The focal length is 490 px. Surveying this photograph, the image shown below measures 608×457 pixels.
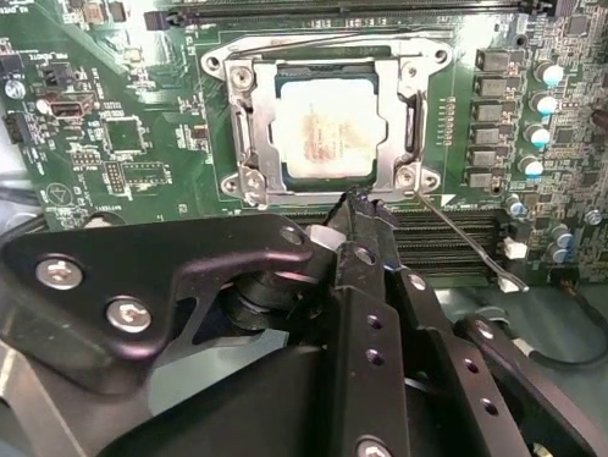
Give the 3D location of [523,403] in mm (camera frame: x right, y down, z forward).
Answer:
(46, 37, 98)

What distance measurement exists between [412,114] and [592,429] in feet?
0.479

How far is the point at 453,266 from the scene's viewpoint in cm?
24.8

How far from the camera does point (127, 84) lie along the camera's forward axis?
212mm

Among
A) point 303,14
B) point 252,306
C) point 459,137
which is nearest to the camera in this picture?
point 252,306

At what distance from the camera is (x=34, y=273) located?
0.227ft

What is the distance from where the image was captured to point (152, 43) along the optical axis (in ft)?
0.666

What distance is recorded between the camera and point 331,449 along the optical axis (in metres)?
0.061

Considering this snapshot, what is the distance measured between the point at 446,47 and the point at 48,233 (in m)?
0.171

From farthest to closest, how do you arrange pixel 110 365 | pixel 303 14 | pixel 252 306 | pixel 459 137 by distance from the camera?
pixel 459 137
pixel 303 14
pixel 252 306
pixel 110 365

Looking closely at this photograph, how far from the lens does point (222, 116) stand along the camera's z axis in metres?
0.217

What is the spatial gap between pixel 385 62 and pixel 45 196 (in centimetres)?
17.2

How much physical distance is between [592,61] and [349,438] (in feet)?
0.656

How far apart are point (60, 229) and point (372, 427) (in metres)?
0.230

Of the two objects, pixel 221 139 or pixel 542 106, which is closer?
pixel 542 106

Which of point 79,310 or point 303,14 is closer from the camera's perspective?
point 79,310

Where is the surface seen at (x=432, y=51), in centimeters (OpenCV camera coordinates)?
(5.2, -7.2, 19.7)

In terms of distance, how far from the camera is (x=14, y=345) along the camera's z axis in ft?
0.222

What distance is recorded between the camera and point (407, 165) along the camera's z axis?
21.8 cm

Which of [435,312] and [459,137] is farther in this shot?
[459,137]

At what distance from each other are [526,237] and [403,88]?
0.290ft

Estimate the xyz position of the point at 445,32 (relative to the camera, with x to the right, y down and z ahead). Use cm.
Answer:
(5.6, -7.8, 19.4)

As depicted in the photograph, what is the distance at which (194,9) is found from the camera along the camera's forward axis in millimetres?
193
